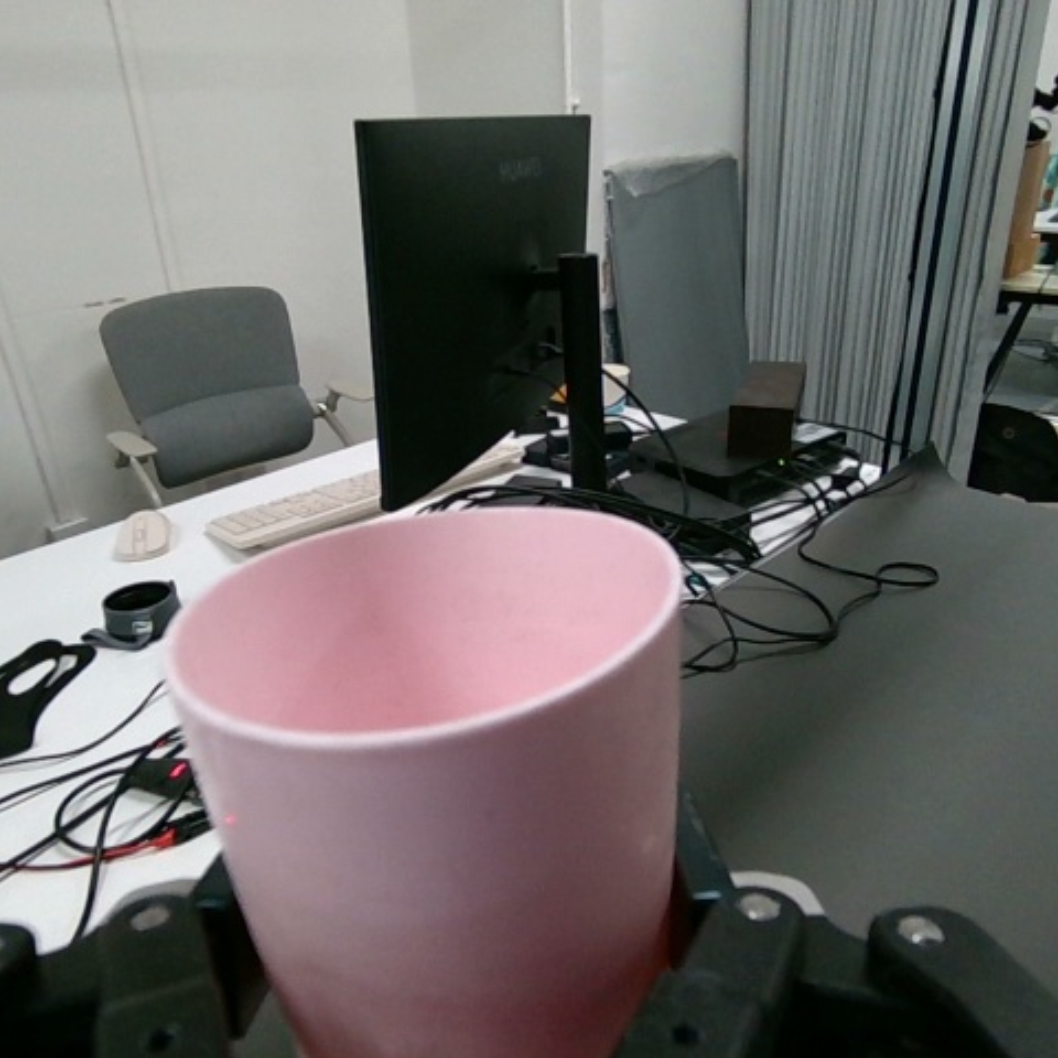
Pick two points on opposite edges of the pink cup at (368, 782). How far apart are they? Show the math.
Real span ≈ 5.6 cm
Edge pixels: (199, 782), (675, 782)
Apparent span = 675 - 199 = 476 px
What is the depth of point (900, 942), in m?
0.104
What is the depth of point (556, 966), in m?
0.098
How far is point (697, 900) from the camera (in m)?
0.121
